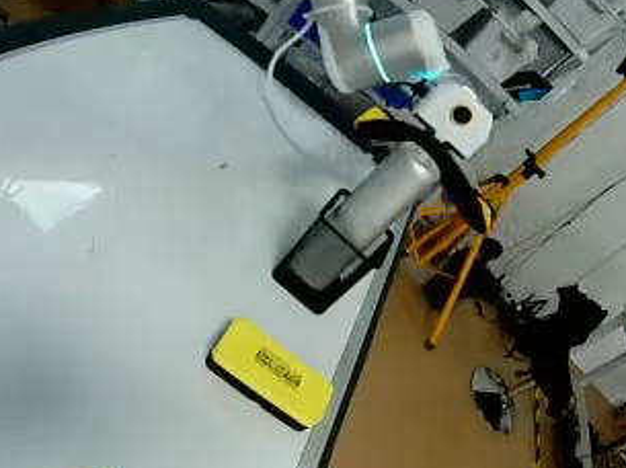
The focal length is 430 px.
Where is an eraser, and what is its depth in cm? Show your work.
Position in the image: (271, 368)
Edge pixels: (218, 335), (325, 414)
Span in the image = sqrt((325 - 218)^2 + (414 - 335)^2) = 133 px
Physical span ≈ 11.4 cm
Distance from the camera = focal length * physical span / span in the image = 430 * 11.4 / 133 = 36.9 cm
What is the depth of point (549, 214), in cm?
250.7
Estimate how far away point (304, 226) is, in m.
0.540
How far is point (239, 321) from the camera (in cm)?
36.2
